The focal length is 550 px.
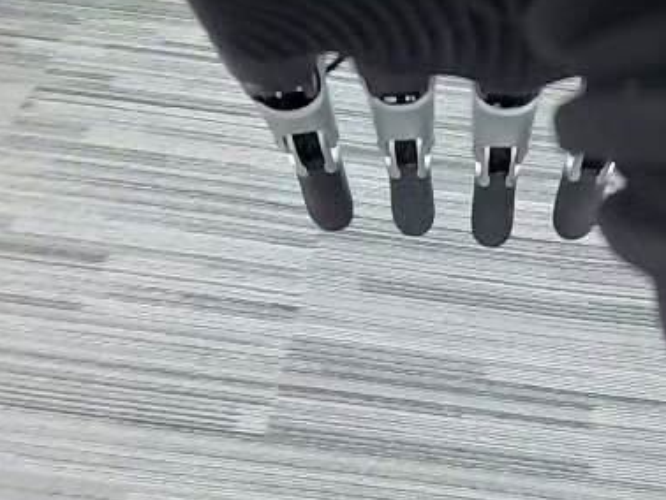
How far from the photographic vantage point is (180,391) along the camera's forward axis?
0.615 m

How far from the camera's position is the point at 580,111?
68mm

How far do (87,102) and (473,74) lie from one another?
32.97 inches

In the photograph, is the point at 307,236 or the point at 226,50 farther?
the point at 307,236

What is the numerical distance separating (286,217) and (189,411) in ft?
0.846

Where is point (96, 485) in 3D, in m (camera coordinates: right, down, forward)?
(-0.237, 0.238, 0.574)

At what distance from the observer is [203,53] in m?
0.865

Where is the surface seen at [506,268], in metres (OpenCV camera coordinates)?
(0.209, 0.020, 0.652)

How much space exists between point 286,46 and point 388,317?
55.5 cm

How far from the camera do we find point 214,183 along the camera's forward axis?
0.751 meters

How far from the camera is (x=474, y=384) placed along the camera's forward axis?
1.904 feet

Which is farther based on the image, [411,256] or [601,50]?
[411,256]

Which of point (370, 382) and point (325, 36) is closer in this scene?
point (325, 36)

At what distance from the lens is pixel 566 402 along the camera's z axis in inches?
21.95

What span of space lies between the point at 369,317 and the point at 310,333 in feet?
0.224

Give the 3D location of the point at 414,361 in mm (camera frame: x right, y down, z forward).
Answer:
(90, 124, 602)

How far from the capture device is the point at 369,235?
0.695m

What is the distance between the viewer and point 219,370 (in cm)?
62.2

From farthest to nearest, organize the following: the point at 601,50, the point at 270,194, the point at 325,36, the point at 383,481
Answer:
the point at 270,194 → the point at 383,481 → the point at 325,36 → the point at 601,50

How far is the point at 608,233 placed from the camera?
6.8 centimetres

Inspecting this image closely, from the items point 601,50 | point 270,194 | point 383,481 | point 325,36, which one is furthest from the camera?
point 270,194

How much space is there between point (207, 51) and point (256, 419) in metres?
0.531

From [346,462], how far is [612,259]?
0.404m
